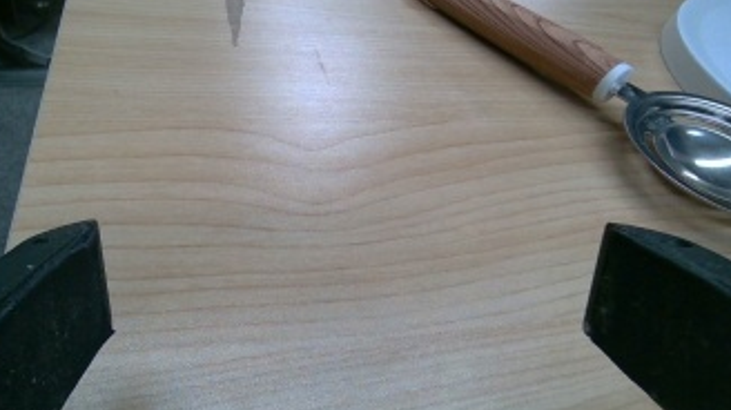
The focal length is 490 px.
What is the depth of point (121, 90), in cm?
17.6
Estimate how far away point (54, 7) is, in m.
1.24
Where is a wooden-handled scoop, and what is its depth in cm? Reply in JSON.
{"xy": [538, 41], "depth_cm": 20.8}
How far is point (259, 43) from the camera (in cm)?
20.6
